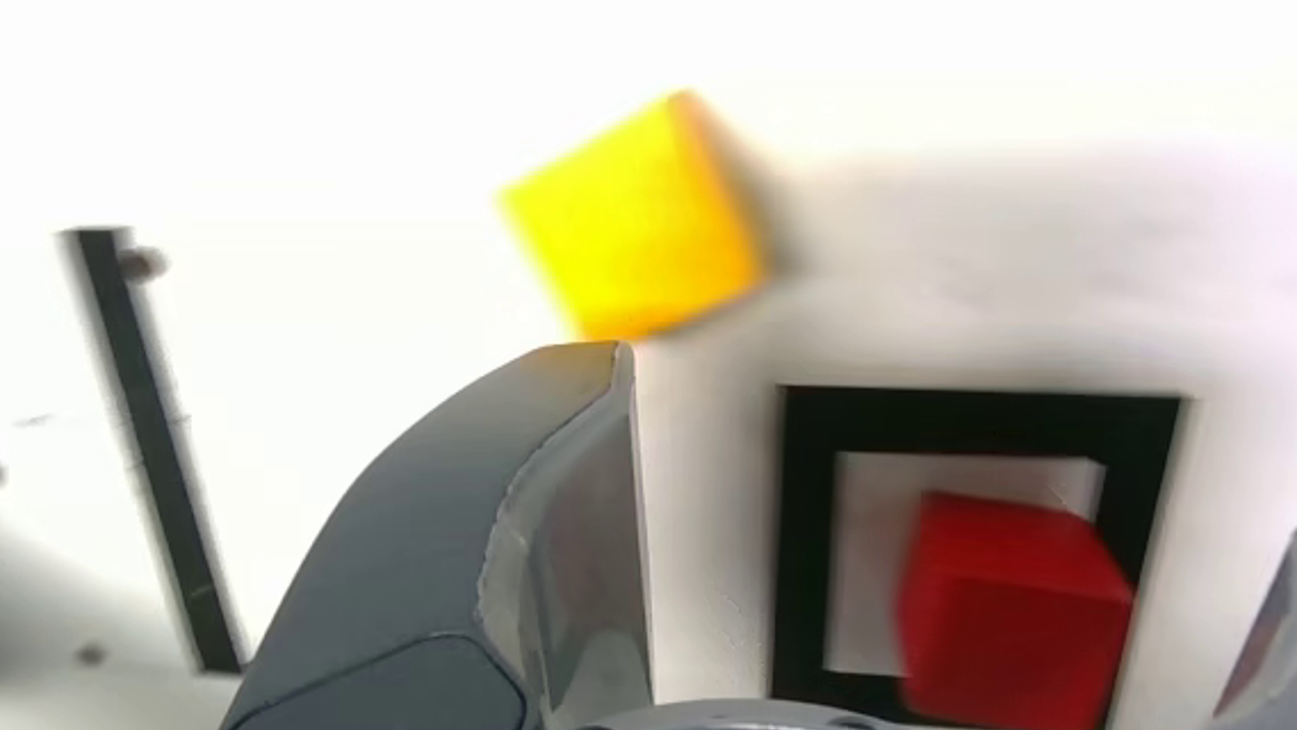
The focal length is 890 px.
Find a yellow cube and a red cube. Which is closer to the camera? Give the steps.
Yellow cube: pixel (637, 231), depth ≈ 17.2 cm
Red cube: pixel (1017, 596), depth ≈ 19.5 cm
Comparison: 17.2 < 19.5
Closer to the camera: yellow cube
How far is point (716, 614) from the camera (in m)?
0.255
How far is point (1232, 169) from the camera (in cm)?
18.8
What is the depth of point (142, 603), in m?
0.289
